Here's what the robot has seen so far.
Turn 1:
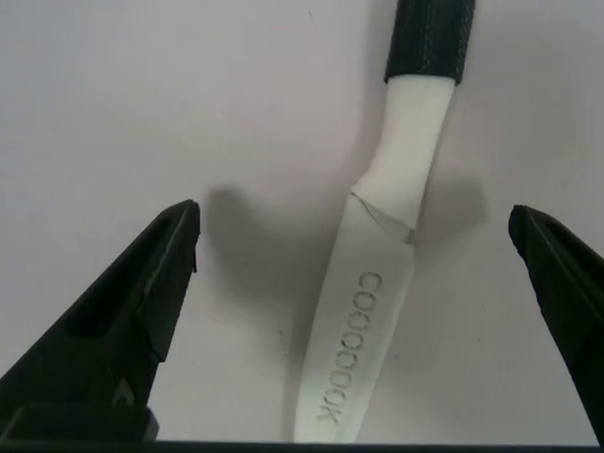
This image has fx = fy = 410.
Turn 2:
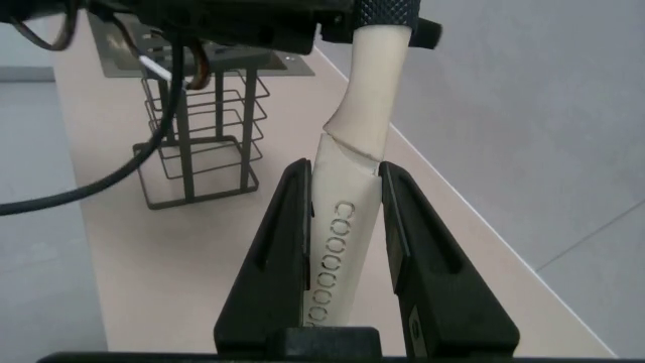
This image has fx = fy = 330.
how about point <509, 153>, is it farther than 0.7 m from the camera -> No.
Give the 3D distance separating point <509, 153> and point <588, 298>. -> 0.259 m.
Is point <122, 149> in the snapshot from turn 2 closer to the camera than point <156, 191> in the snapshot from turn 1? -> No.
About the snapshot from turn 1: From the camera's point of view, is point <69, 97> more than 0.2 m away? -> No.
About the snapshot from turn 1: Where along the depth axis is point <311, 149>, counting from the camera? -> 0.162 m.
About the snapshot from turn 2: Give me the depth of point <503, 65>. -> 0.551 m.
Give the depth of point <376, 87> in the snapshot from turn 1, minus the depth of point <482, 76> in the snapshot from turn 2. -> -0.429 m.
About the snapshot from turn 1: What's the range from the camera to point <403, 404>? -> 0.171 m.
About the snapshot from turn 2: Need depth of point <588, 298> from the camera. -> 0.524 m.
